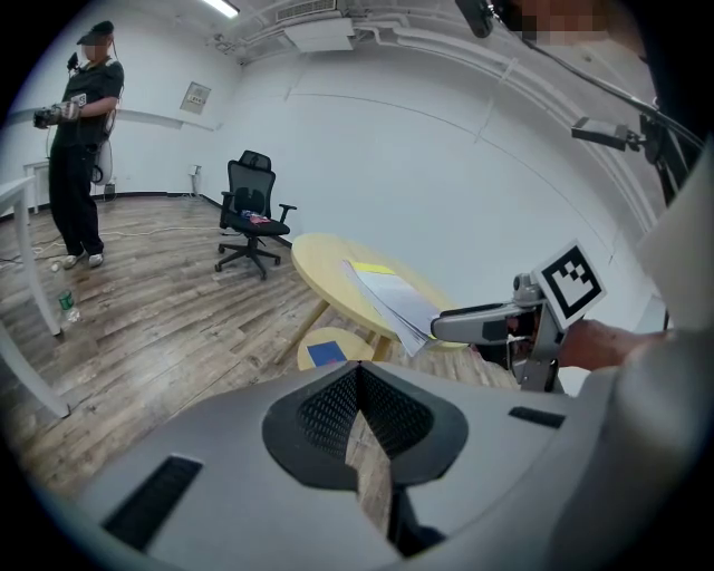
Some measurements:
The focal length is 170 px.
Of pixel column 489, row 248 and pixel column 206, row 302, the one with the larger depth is pixel column 489, row 248.
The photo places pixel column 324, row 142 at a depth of 1.7 m.
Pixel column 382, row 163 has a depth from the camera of 1.6 m.
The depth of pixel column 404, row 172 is 1.6 m.
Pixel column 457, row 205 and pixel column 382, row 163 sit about 0.9 m from each other.
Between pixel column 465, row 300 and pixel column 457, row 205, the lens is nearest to pixel column 457, row 205.
